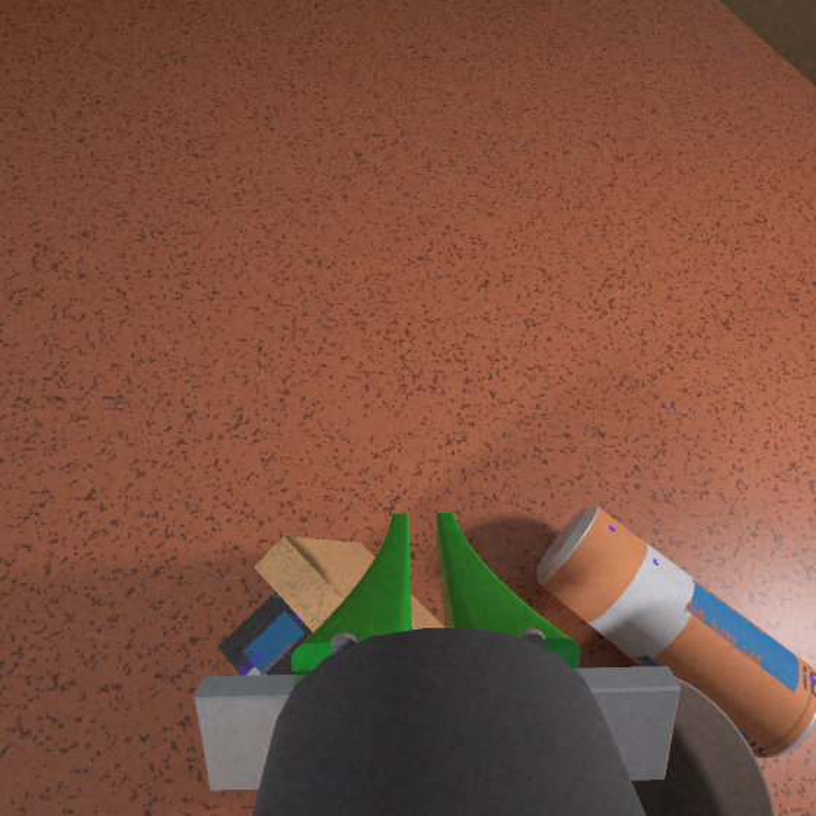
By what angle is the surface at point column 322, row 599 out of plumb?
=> about 72°
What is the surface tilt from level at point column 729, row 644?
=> about 2°
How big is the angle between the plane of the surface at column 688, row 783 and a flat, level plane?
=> about 84°
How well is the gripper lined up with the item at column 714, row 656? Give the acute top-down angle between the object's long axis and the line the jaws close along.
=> about 41°
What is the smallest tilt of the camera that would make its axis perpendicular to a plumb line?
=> about 62°
